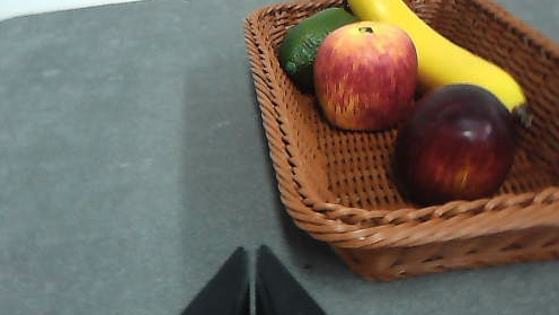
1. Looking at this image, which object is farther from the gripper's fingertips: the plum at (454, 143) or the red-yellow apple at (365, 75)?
the red-yellow apple
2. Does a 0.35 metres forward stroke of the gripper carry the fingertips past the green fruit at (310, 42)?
yes
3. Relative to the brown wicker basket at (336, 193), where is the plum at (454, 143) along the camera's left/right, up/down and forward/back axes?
0.050 metres to the right, then 0.030 metres up, then 0.050 metres back
